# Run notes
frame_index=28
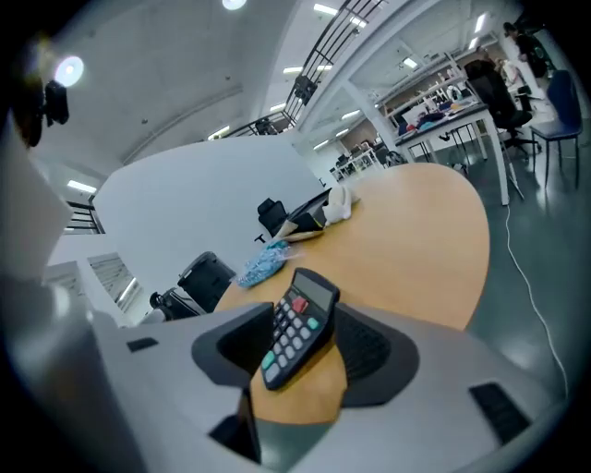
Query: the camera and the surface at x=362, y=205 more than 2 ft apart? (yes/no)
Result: no
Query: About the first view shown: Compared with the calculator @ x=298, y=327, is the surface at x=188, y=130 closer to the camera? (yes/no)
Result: no
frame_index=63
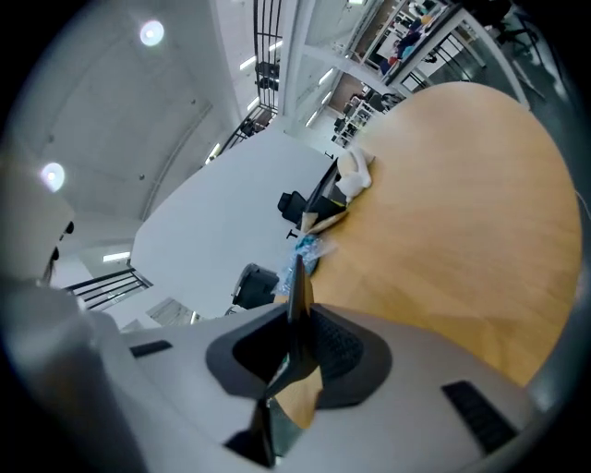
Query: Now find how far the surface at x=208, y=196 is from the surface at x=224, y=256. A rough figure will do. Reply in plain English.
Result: Approximately 3 ft.
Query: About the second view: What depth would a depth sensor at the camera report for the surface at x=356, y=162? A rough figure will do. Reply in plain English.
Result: 1 ft.
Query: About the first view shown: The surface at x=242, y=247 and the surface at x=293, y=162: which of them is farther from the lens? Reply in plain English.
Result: The surface at x=293, y=162 is deeper.
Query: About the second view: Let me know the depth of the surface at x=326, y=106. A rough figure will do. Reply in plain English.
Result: Somewhere near 16 ft.
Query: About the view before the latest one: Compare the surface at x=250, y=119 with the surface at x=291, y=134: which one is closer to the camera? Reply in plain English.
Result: The nearer one is the surface at x=291, y=134.
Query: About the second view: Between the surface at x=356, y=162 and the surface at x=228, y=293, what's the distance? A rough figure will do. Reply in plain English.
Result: approx 9 ft
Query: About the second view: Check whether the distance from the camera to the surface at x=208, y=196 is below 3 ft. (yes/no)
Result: no
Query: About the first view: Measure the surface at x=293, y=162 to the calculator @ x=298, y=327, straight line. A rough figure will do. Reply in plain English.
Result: 9 ft or so.
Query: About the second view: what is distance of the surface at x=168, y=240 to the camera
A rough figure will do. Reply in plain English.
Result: Looks like 7 ft.
